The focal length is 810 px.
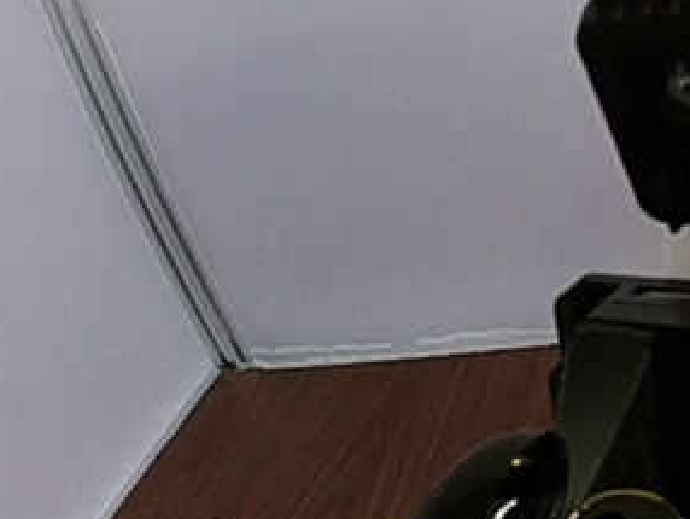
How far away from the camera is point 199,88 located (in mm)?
794

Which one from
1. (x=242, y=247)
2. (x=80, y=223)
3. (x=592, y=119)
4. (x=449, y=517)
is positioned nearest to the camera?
(x=449, y=517)

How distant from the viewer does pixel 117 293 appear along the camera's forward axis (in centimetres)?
83.3

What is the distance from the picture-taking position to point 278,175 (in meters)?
0.807

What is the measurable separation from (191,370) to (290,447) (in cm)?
22.6

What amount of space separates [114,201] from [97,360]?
0.170 m

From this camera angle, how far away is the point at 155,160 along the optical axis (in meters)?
0.867

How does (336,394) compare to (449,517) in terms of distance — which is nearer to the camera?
(449,517)

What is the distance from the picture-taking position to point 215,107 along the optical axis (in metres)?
0.797

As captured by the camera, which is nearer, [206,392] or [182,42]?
[182,42]

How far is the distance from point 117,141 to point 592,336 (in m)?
0.759

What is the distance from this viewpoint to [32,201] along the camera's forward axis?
75.6 cm

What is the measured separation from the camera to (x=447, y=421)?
0.669m

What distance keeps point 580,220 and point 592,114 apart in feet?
0.337

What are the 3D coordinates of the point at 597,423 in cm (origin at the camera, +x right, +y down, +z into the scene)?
(4.7, 3.2, 14.6)

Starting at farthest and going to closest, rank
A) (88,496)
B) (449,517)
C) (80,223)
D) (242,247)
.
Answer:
(242,247) > (80,223) > (88,496) > (449,517)

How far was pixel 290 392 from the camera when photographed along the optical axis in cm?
80.9

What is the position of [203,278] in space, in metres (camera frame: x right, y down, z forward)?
(-0.161, 0.023, 0.919)

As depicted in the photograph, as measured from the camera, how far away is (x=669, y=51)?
0.391ft

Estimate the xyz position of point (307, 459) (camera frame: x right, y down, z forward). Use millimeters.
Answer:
(-36, 175, 702)

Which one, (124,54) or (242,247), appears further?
(242,247)

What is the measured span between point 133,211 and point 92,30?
19.8cm

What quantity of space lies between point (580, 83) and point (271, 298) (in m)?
0.424
